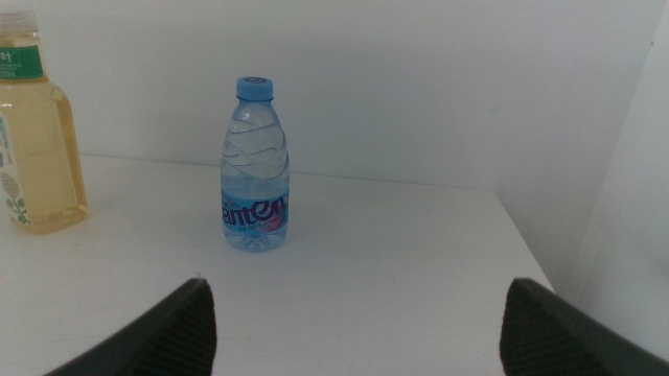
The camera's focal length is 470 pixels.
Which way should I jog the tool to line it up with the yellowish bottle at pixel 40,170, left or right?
Left
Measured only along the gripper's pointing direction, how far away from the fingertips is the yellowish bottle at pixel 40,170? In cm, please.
Approximately 31.3 centimetres
